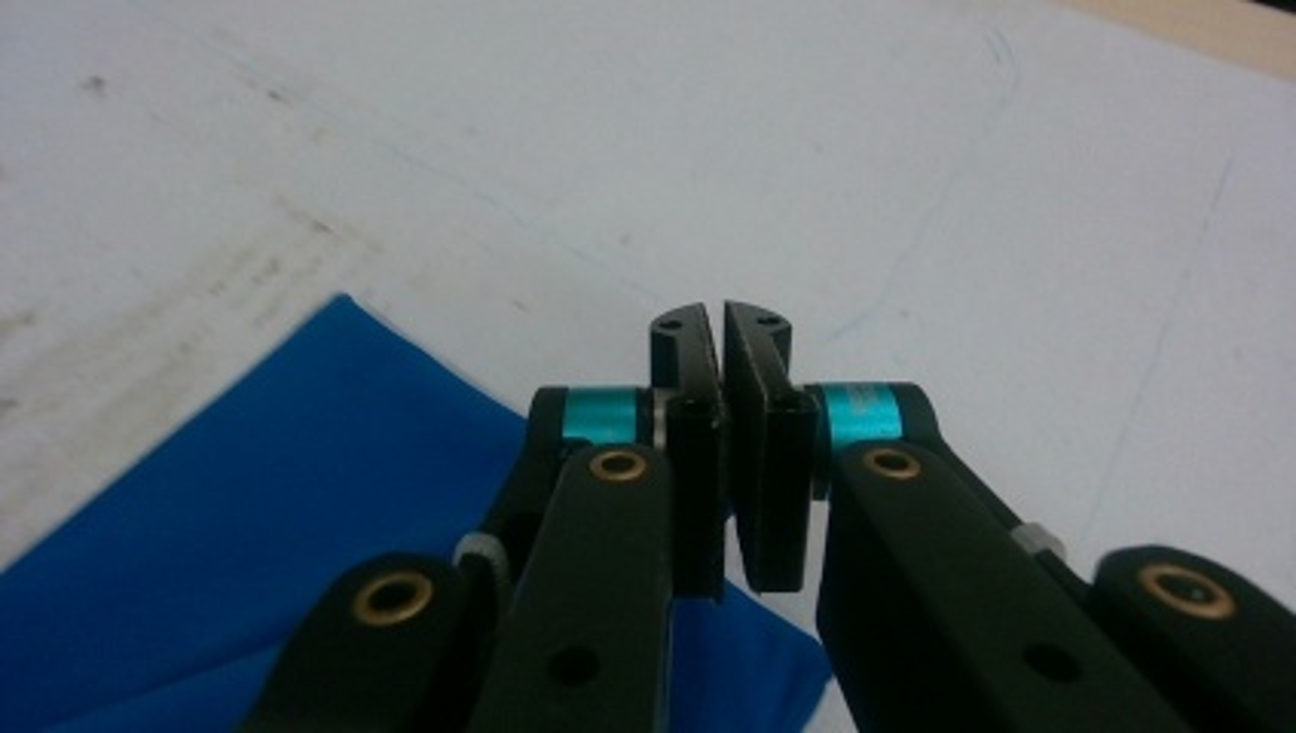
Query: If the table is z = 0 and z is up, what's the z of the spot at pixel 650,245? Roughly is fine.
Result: It's 0.00 m up.
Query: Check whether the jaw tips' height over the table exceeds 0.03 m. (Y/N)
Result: Y
